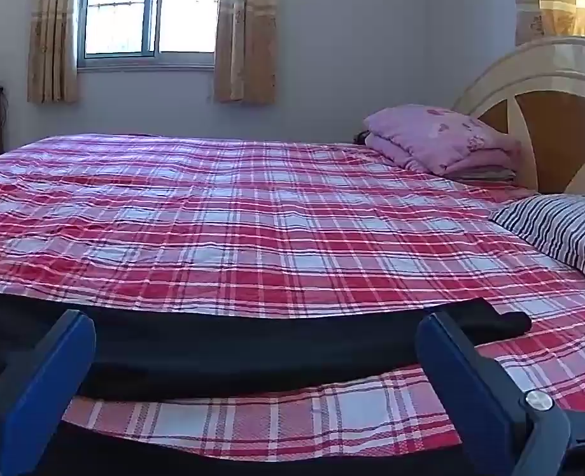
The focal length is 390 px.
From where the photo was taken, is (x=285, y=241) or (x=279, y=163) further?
(x=279, y=163)

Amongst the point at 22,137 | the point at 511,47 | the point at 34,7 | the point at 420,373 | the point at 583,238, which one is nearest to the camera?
the point at 420,373

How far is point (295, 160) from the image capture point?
51.62 inches

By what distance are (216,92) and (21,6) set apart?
5.234 feet

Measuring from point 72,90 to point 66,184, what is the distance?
1665 millimetres

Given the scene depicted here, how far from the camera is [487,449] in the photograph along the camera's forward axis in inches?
2.83

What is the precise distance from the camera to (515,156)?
1.243m

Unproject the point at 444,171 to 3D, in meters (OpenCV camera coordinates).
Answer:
(0.483, -0.199, 1.162)

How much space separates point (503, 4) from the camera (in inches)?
50.35

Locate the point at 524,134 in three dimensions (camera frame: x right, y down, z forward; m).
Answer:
(0.870, -0.355, 1.224)

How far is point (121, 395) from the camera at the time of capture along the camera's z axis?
328mm

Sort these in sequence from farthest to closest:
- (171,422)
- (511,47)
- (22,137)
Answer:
1. (22,137)
2. (511,47)
3. (171,422)

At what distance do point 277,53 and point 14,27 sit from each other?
1876 mm

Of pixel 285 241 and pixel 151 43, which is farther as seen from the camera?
pixel 151 43

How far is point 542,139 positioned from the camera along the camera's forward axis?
3.682 ft

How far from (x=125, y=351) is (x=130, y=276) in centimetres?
17.3

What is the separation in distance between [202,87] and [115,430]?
2272mm

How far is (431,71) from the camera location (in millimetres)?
2106

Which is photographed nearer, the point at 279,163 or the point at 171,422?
the point at 171,422

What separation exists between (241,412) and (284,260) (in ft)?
1.068

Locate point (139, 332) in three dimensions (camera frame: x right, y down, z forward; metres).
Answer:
(-0.174, 0.113, 0.418)

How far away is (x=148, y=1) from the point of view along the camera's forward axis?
2.042 metres

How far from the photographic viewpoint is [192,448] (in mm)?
288
